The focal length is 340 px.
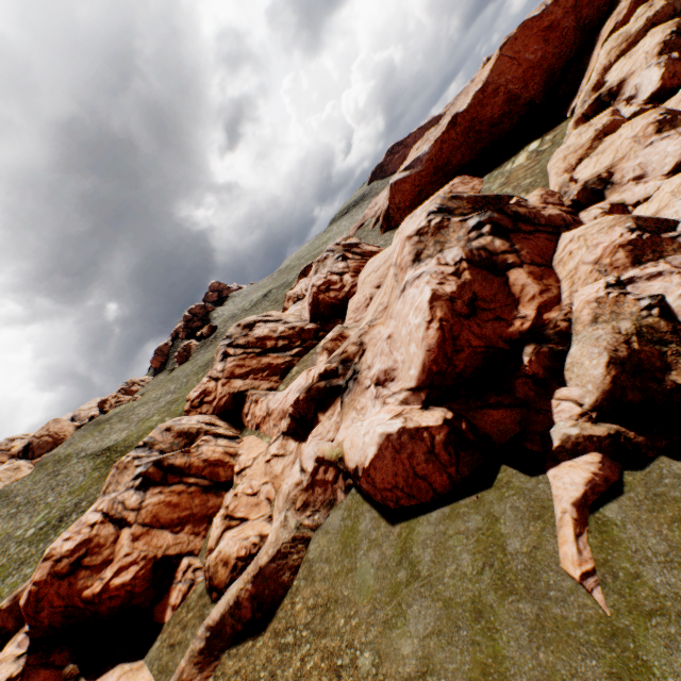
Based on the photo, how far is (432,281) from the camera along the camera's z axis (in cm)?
1594

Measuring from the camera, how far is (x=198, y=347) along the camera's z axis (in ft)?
253

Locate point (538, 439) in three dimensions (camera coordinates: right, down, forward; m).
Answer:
(7.03, 3.52, 12.05)

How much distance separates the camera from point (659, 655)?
7.17 meters

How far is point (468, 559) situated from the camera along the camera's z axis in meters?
10.9

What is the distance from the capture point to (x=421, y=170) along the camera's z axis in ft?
155

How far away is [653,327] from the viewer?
1079 cm

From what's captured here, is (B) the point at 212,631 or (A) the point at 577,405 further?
(B) the point at 212,631

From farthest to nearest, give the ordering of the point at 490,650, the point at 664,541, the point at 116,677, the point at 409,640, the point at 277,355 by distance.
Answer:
the point at 277,355 → the point at 116,677 → the point at 409,640 → the point at 490,650 → the point at 664,541

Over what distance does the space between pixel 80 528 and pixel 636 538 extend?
28205 millimetres

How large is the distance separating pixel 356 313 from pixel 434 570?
24.3 meters

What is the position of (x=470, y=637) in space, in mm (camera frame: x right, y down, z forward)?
(3613, 8243, 9438)

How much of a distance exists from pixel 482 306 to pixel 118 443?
181 feet

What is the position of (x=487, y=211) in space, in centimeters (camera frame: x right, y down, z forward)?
(787, -691, 1819)

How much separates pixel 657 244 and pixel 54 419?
95559 mm

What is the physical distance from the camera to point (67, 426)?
71750 mm

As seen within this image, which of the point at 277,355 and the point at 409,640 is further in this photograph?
the point at 277,355

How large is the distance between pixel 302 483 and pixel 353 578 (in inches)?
224

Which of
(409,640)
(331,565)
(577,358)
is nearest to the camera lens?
(409,640)

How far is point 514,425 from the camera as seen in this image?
42.9 feet

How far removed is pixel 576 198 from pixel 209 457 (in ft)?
98.8

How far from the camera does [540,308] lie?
1439cm
